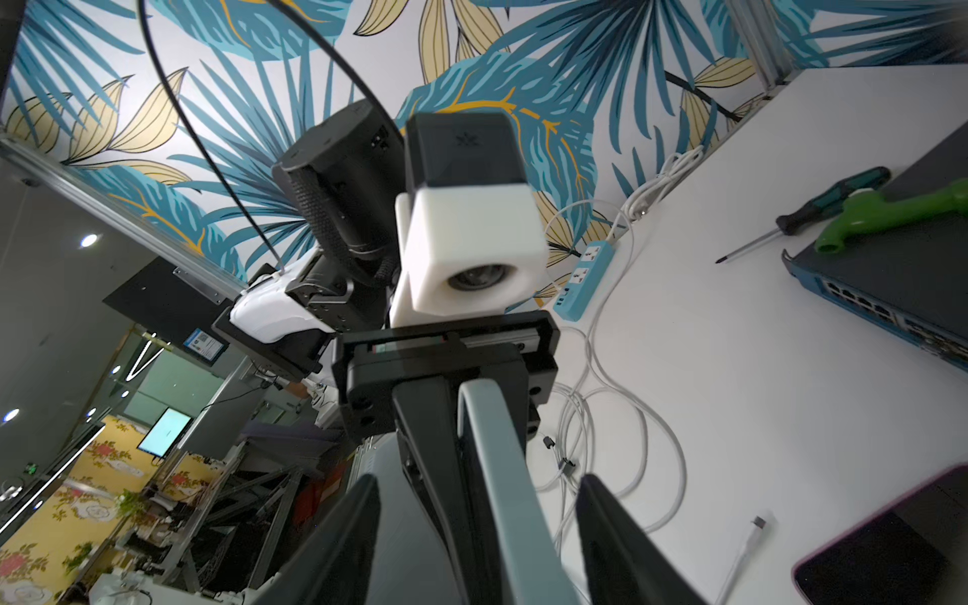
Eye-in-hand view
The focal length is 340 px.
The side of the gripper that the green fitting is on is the right.
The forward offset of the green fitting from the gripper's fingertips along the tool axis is 0.255 meters.
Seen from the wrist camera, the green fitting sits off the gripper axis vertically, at 0.011 meters up.
